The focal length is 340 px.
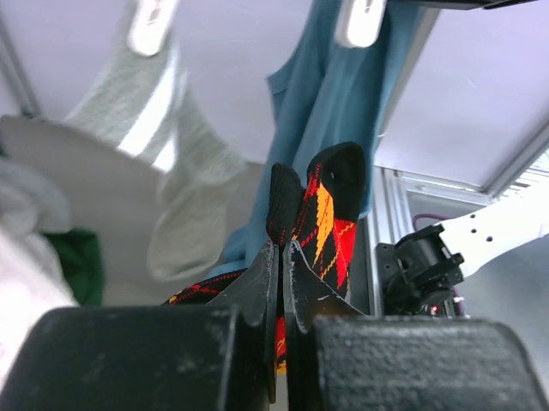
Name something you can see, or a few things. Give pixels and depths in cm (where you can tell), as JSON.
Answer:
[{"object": "clip", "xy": [358, 21], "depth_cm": 15.7}, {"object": "grey sock", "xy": [184, 197], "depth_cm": 27.5}, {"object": "blue cloth", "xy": [326, 94]}]

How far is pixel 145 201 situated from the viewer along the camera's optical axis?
0.58 meters

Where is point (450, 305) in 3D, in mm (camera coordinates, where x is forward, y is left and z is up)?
(513, -265, -154)

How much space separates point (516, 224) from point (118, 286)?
0.53m

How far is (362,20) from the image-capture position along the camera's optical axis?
157 mm

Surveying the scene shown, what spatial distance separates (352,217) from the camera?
211 millimetres

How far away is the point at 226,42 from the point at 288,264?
0.55 metres

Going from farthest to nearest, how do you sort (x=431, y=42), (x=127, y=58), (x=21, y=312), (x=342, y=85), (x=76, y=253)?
(x=431, y=42) → (x=76, y=253) → (x=21, y=312) → (x=342, y=85) → (x=127, y=58)

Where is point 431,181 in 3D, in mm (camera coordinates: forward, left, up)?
(742, -340, 56)

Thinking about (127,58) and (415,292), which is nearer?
(127,58)

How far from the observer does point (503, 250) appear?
400mm

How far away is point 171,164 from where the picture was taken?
0.641 feet

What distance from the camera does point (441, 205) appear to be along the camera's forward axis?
70.2cm

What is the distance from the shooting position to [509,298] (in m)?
0.58

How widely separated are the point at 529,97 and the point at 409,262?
414 mm

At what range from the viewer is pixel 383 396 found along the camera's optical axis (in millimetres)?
29

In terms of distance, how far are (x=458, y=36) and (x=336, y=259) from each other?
1.684 feet

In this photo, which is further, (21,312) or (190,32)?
(190,32)
